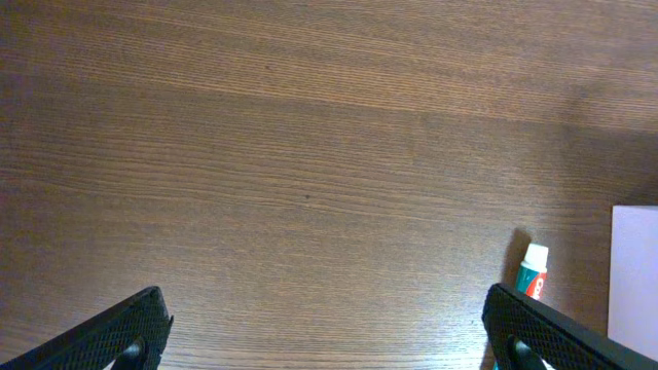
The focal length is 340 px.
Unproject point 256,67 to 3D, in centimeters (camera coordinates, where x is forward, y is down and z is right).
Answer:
(31.5, -11.2, -7.0)

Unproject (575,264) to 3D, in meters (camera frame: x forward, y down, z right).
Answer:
(0.334, 0.080, 0.247)

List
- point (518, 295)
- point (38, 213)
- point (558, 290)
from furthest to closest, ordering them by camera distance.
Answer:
point (558, 290) → point (38, 213) → point (518, 295)

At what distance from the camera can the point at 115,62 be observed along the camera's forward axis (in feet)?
1.016

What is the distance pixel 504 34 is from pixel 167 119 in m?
0.336

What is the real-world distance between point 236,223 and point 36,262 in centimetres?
19.2

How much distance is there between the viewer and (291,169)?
12.55 inches

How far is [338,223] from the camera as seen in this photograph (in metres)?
0.322

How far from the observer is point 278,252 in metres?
0.321

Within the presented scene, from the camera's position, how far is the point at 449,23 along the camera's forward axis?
0.322 metres

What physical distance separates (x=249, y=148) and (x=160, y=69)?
0.111m

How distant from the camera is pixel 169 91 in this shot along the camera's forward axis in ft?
1.025

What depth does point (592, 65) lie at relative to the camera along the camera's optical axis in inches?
12.94

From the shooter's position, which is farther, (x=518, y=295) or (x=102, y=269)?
(x=102, y=269)

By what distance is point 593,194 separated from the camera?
332 mm

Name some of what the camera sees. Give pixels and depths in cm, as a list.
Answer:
- toothpaste (532, 269): 31.3 cm

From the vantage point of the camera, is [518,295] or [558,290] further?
[558,290]

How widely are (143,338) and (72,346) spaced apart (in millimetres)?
23
